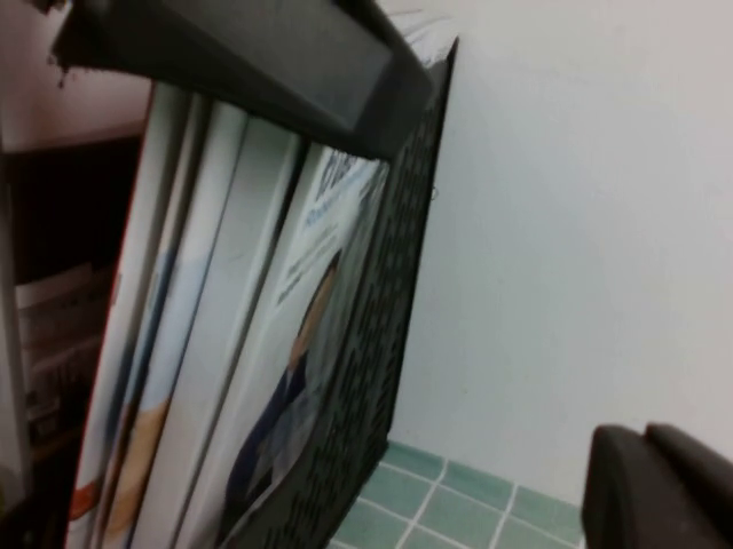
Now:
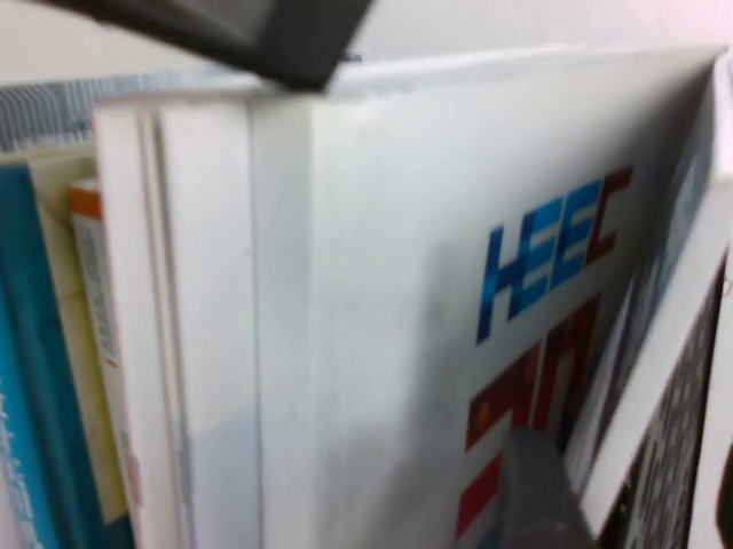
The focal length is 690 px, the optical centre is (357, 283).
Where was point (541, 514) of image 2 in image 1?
on the gripper
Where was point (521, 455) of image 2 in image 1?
on the gripper
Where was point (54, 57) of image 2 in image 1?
out of view
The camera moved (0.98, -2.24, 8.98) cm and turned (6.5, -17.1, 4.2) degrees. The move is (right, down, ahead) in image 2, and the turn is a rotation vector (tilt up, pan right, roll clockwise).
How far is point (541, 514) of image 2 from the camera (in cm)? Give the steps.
In image 1: it moves with the camera, so can't triangulate
Depth by eye ≈ 8.4 cm
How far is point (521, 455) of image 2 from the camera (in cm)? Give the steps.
In image 1: it moves with the camera, so can't triangulate
Depth by eye ≈ 10.0 cm
